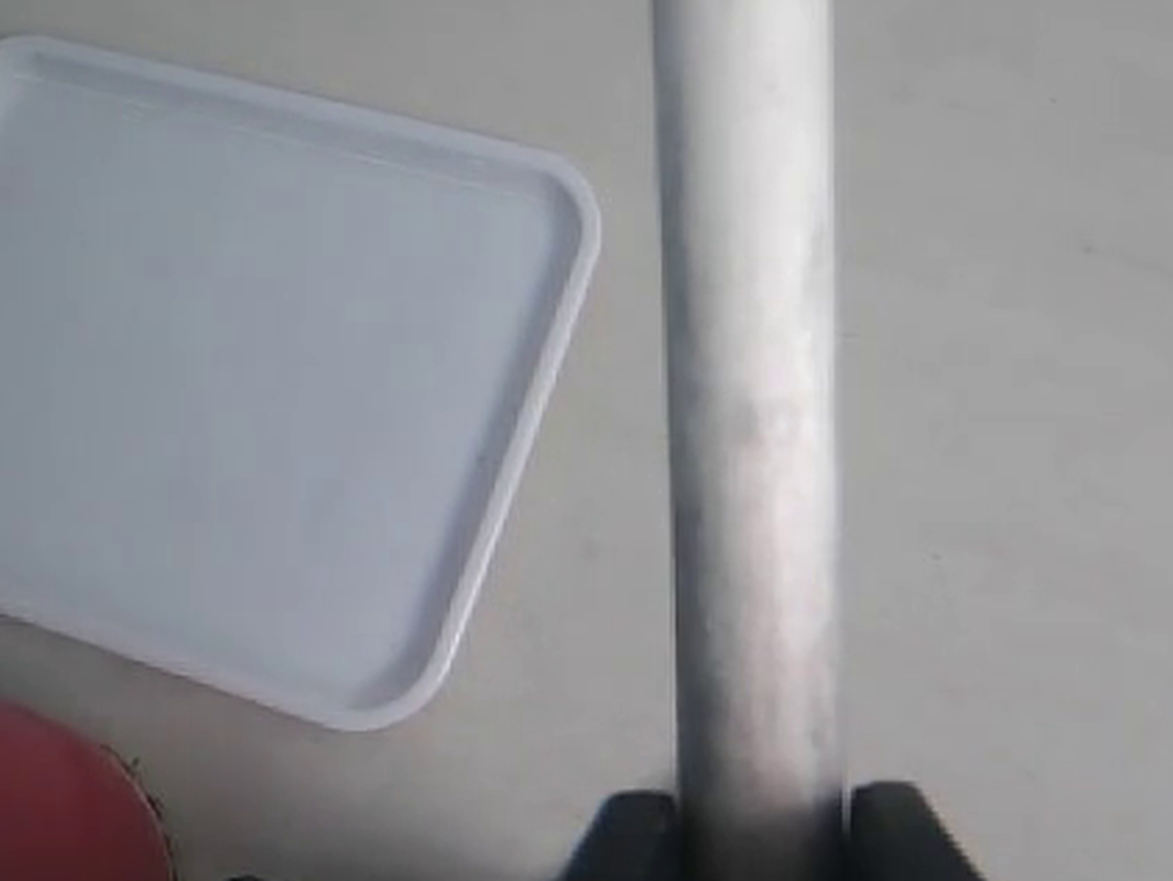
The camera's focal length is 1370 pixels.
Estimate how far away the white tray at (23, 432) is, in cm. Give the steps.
Physical size ≈ 20.1 cm
Edge pixels: (97, 645), (292, 94)
Apparent size = √((292 − 97)² + (645 − 94)²) = 584 px
Depth = focal length × physical size ÷ apparent size = 1370 × 20.1 ÷ 584 = 47.2 cm
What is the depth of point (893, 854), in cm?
10.1
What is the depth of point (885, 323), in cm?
42.7
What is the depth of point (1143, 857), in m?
0.38
